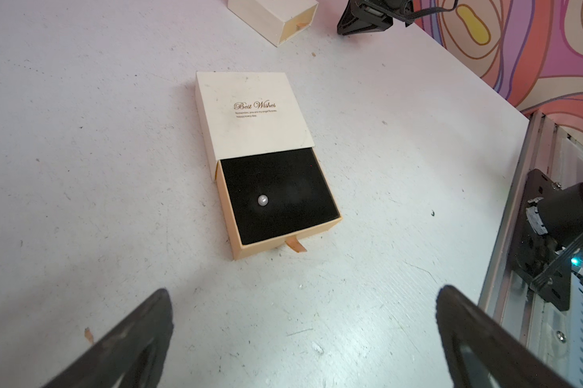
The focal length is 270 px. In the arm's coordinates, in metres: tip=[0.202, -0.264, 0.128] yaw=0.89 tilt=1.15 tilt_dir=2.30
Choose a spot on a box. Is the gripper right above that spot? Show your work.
Box: pixel (268, 2)
Where the gripper would land: (242, 335)
Error right in the picture ≈ -0.020 m, after correcting for the viewing angle (in raw pixels, the point is right of the landing spot)
Error up in the picture ≈ 0.340 m
Picture right, in the arm's axes = (cos(yaw), sin(yaw)) = (cos(0.89), sin(0.89)) = (0.629, 0.777)
Picture up, in the arm's axes = (-sin(yaw), cos(yaw)) = (-0.777, 0.629)
Move = error right * picture right + error up * picture up = -0.020 * (0.629, 0.777) + 0.340 * (-0.777, 0.629) = (-0.277, 0.198) m
Goal = tip + move = (0.202, -0.264) + (-0.277, 0.198) = (-0.075, -0.066) m
Length of the move = sqrt((-0.277)^2 + 0.198^2) = 0.340 m
Lined up (within 0.02 m)? 0.340 >= 0.02, so no
